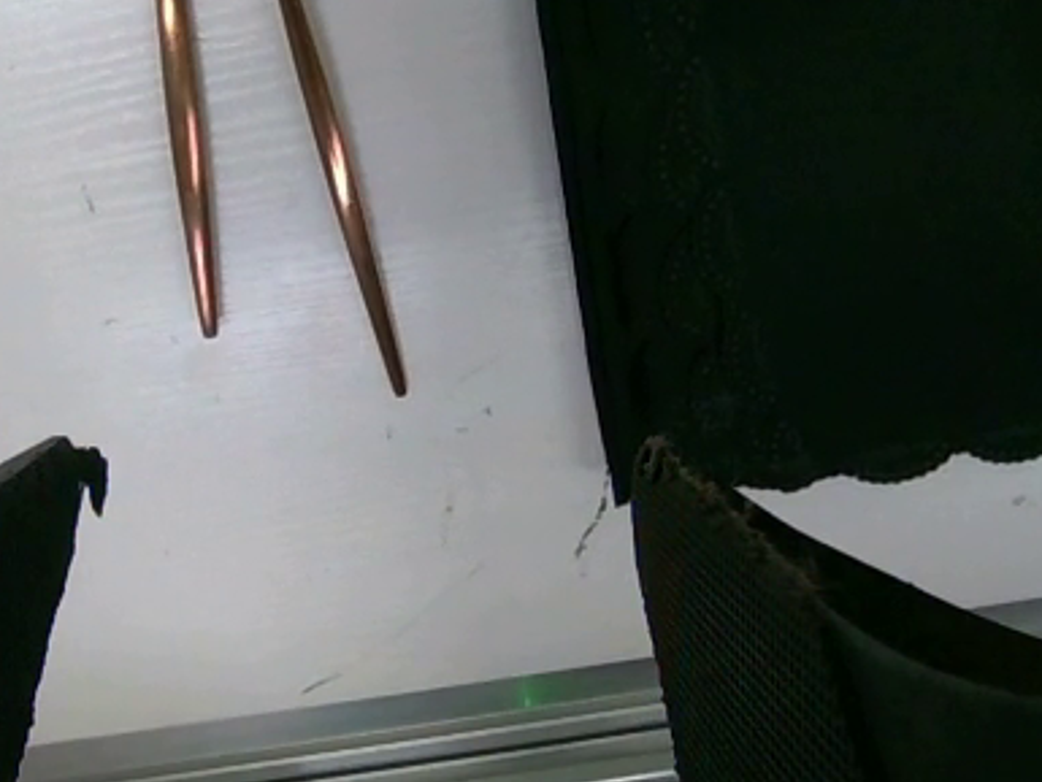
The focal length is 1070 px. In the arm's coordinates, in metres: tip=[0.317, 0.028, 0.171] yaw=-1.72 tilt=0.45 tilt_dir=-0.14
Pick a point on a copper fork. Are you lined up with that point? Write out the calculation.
Copper fork: at (312, 79)
Spot straight below the gripper: (375, 154)
Error right in the image ≈ -0.016 m
Error up in the image ≈ 0.022 m
Image right, in the arm's axes = (cos(yaw), sin(yaw)) = (cos(-1.72), sin(-1.72)) = (-0.149, -0.989)
Image up, in the arm's axes = (-sin(yaw), cos(yaw)) = (0.989, -0.149)
Move = error right × image right + error up × image up = -0.016 × (-0.149, -0.989) + 0.022 × (0.989, -0.149) = (0.024, 0.013) m
New position = tip + move = (0.317, 0.028) + (0.024, 0.013) = (0.341, 0.041) m
Length of the move = √(0.024² + 0.013²) = 0.027 m
Lined up (within 0.02 m)? 0.027 ≥ 0.02, so no
